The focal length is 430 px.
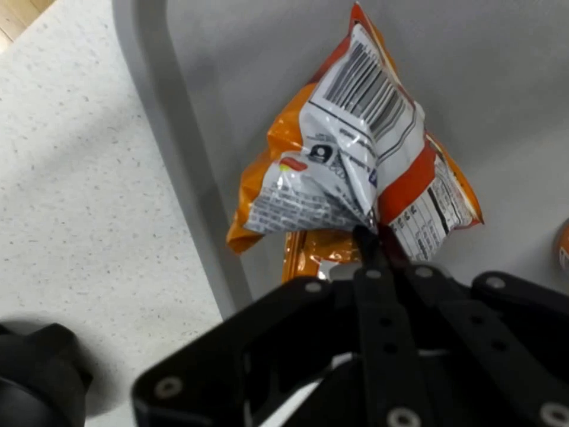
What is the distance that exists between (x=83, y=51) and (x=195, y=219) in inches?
4.22

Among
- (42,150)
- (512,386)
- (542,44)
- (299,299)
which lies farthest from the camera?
(42,150)

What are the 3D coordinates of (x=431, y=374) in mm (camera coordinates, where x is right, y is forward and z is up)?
(30, 88, -33)

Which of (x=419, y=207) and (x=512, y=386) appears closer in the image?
(x=512, y=386)

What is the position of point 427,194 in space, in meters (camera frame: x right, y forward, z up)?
(0.056, 0.166, 0.008)

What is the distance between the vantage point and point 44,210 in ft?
0.942

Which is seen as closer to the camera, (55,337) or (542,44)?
(542,44)

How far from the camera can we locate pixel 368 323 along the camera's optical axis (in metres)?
0.093

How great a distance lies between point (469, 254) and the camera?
10.47 inches

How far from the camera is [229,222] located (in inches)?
10.77

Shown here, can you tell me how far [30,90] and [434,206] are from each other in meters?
0.224

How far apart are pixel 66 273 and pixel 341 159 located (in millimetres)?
247

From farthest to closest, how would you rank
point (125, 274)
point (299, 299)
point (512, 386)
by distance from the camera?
point (125, 274)
point (299, 299)
point (512, 386)

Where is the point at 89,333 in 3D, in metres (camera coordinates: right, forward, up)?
(-0.153, 0.345, -0.094)

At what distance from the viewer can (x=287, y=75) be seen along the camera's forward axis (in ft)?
0.729

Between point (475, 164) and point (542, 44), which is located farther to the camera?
point (475, 164)

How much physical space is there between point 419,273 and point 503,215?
154mm

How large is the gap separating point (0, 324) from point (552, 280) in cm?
40.4

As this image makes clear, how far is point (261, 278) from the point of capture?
0.967 ft

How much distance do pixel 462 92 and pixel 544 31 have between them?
0.142ft

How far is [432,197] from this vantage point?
167mm

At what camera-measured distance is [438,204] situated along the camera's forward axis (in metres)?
0.169

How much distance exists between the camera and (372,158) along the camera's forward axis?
15.1cm
